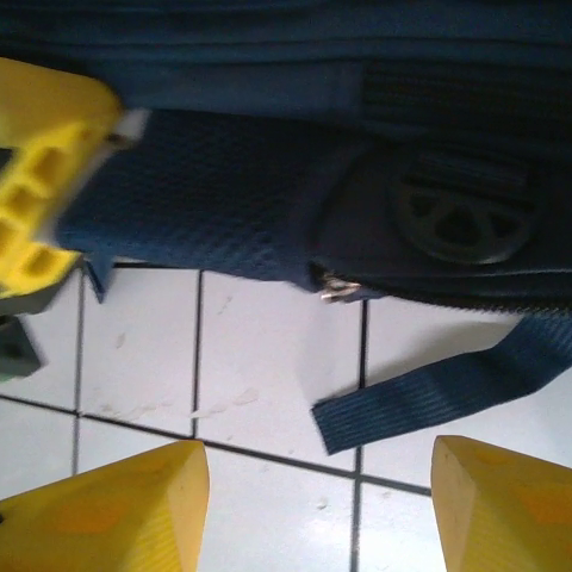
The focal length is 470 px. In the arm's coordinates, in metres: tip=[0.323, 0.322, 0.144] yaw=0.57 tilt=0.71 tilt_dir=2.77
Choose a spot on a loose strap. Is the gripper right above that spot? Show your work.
Loose strap: at (462, 386)
Where the gripper would land: (443, 393)
Gap right in the picture ~ 0.008 m
Gap up in the picture ~ 0.003 m
Picture right, in the arm's axes = (cos(yaw), sin(yaw)) = (cos(0.57), sin(0.57)) = (0.842, 0.540)
Picture up, in the arm's axes = (-sin(yaw), cos(yaw)) = (-0.540, 0.842)
Move = gap right * picture right + gap up * picture up = 0.008 * (0.842, 0.540) + 0.003 * (-0.540, 0.842) = (0.005, 0.007) m
Goal = tip + move = (0.323, 0.322) + (0.005, 0.007) = (0.328, 0.329) m
Distance to move = sqrt(0.005**2 + 0.007**2) = 0.009 m
Lined up (within 0.02 m)? 0.009 < 0.02, so yes
